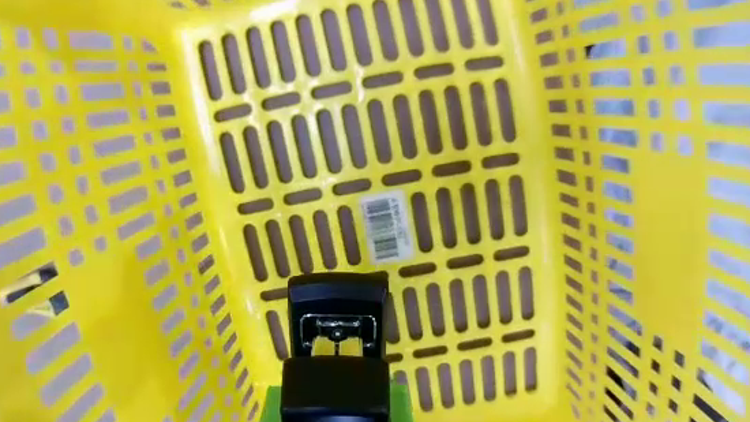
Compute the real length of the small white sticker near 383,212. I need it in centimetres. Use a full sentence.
In the real world, the longest dimension of the small white sticker near 383,212 is about 3.8 centimeters.

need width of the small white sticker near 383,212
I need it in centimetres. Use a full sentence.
The real-world width of the small white sticker near 383,212 is close to 2.3 centimeters.

